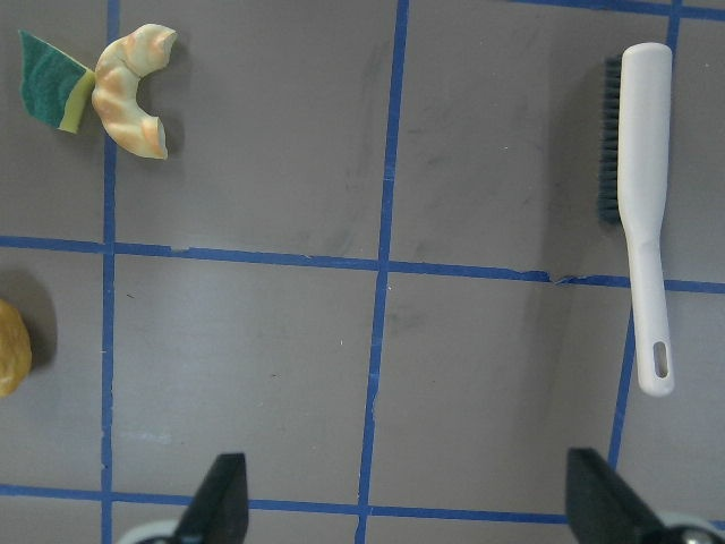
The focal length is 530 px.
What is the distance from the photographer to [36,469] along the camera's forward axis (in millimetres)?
493

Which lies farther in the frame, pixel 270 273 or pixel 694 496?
pixel 694 496

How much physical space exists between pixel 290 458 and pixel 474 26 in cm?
42.0

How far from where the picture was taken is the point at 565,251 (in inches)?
18.69

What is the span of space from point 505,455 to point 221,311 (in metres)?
0.300

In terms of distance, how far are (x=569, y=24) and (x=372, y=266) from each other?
0.267 metres

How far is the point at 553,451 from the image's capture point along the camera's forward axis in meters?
0.502

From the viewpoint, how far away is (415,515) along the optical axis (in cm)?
50.8

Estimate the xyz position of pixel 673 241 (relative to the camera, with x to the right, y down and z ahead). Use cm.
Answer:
(28.0, -2.9, 47.6)

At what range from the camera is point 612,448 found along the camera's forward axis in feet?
1.651

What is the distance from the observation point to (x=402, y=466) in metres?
0.501

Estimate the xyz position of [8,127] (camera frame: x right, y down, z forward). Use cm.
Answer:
(-30.7, -12.6, 45.1)

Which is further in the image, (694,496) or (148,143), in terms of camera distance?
(694,496)

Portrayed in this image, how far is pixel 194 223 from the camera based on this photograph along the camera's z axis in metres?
0.464

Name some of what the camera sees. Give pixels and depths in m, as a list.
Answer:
- white brush (640,204): 0.415 m
- green sponge wedge (51,83): 0.419 m

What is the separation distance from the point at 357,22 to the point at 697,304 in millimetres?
397

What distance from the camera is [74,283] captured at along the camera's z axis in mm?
469

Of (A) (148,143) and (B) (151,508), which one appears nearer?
(A) (148,143)
